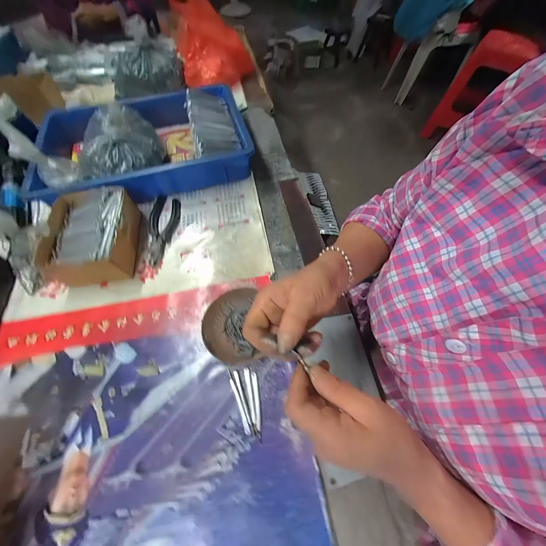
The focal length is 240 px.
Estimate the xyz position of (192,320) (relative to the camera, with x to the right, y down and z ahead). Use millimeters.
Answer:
(-132, 77, 389)

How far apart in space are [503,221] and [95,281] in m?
0.543

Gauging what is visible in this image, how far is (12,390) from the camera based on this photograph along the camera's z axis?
34.2 cm

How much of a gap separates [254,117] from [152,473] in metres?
0.753

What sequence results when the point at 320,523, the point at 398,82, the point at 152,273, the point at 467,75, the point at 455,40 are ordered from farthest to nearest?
the point at 398,82 > the point at 455,40 > the point at 467,75 > the point at 152,273 > the point at 320,523

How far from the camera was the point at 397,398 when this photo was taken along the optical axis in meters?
0.342

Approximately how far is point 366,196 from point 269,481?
1672mm

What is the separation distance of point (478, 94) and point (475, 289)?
1812 mm

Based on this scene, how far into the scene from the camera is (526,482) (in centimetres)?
16.2

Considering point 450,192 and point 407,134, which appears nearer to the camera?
point 450,192

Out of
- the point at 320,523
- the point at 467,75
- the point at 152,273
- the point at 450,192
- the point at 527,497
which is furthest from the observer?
the point at 467,75

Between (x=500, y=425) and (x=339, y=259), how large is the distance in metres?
0.196

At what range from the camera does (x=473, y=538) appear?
0.187m

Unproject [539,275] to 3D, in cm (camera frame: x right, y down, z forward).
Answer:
(17.7, 0.2, 15.9)

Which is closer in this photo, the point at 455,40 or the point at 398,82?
the point at 455,40

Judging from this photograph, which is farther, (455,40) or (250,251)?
(455,40)

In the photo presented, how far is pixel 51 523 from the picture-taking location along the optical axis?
27.8 cm

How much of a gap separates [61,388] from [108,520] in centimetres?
17.9

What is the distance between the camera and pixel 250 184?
52.1cm

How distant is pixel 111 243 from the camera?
0.386m

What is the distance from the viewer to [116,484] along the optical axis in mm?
295

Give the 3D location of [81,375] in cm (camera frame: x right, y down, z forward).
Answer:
(-28.4, 15.2, 35.5)

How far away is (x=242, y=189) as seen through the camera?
51.8 centimetres
